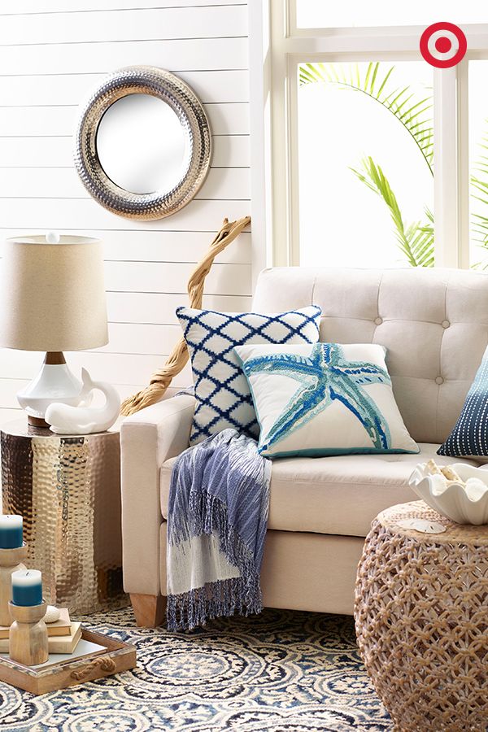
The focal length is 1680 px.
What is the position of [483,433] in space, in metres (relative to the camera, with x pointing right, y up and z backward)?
(0.65, -0.18, -4.52)

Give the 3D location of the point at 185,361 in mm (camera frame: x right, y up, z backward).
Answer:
(-205, 16, -5900)

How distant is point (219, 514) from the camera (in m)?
4.45

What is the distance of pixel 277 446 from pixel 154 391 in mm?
1337

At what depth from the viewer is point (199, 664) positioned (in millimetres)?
4228

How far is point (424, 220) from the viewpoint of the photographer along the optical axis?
596cm

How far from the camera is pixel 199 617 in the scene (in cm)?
450

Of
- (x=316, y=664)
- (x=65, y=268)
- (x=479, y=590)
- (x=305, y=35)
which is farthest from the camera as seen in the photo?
(x=305, y=35)

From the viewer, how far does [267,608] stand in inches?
196

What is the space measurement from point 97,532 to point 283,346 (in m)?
0.78

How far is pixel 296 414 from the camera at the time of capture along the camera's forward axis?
4579mm

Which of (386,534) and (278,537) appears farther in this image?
(278,537)

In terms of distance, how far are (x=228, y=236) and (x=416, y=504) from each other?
2.33 m

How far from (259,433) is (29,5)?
223 cm

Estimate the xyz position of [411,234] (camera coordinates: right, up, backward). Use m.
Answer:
(0.60, 0.47, -5.98)

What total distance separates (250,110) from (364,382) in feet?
5.02

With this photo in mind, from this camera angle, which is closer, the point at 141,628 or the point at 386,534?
the point at 386,534

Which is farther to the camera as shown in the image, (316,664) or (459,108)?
(459,108)

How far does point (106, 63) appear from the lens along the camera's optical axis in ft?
20.1

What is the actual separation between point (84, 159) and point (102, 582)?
1.85 meters

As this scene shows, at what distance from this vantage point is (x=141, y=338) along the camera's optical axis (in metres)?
6.24

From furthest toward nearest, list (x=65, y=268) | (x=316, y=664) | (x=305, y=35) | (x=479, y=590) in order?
(x=305, y=35)
(x=65, y=268)
(x=316, y=664)
(x=479, y=590)

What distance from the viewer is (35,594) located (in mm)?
3823
